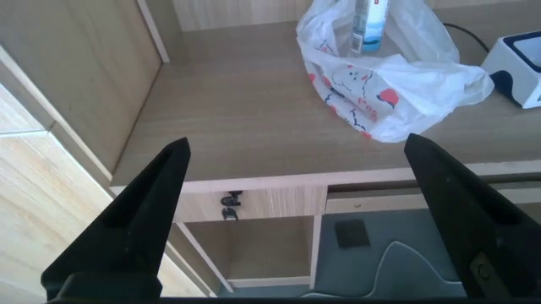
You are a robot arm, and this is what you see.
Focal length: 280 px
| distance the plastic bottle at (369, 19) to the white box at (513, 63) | 23.3 centimeters |
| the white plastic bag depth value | 34.3 centimeters |
